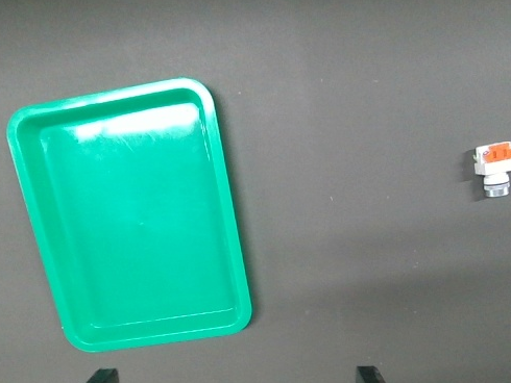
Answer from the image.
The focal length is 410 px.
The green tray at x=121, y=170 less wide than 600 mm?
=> Yes.
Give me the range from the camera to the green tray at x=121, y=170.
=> 529 mm.
